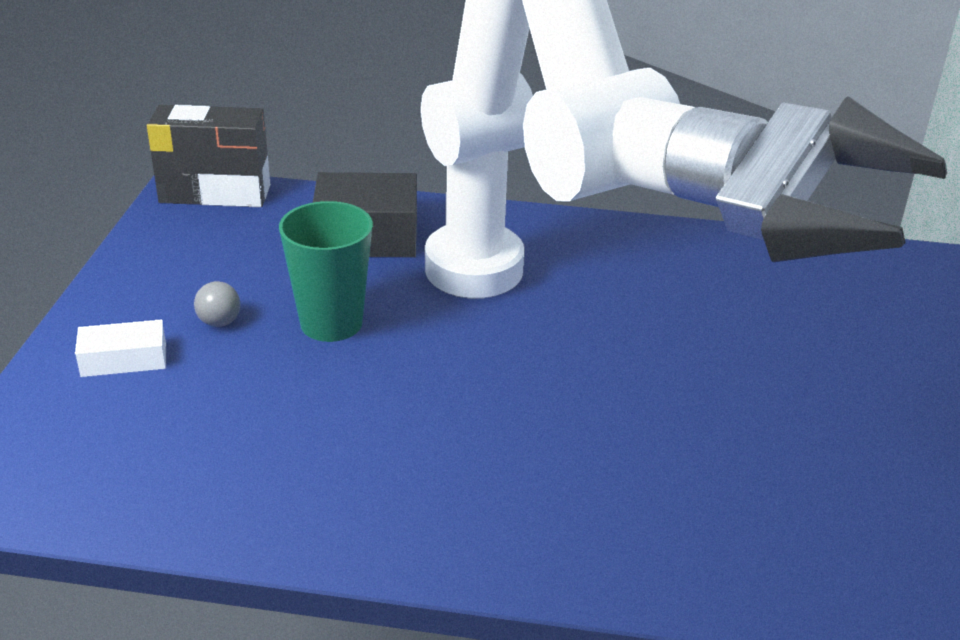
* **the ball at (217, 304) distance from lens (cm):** 110
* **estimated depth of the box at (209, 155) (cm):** 127
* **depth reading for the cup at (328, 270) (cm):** 106
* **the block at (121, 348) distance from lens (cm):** 106
